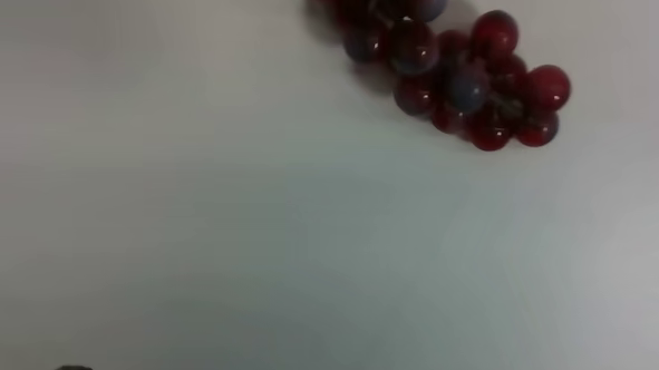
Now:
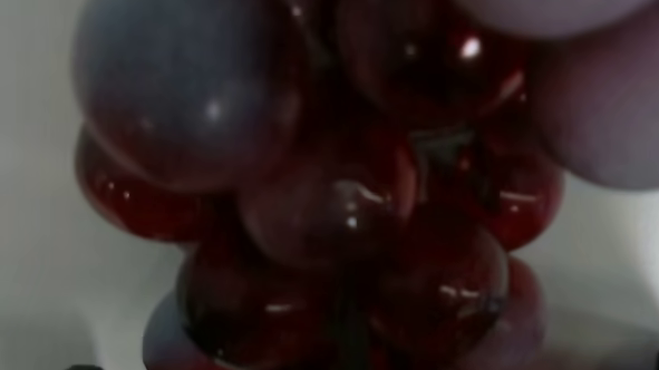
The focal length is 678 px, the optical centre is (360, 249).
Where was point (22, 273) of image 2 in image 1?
[237, 5]
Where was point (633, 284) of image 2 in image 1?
out of view
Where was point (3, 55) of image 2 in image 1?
out of view
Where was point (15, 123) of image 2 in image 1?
out of view
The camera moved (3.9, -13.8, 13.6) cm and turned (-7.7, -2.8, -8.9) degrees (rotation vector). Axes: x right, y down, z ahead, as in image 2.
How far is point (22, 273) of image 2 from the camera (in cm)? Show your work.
Match in image 1: (237, 5)
Lens distortion: small
Corrected for the turn = (237, 5) rotated by (7.7, 2.8, 8.9) degrees = (313, -116)
Shift in y = -116 - 273 = -389 px
Pixels from centre = -116 - 249 = -365 px
Depth = (focal length * move down - pixels from centre * move ahead) / shift = (678 * (-13.8) - (-365) * 13.6) / (-389) = (-9356.4 - (-4964)) / (-389) = -4392.4 / (-389) = 11.3 cm
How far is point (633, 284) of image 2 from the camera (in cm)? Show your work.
Match in image 1: out of view, so can't triangulate
Estimated depth: about 11.5 cm
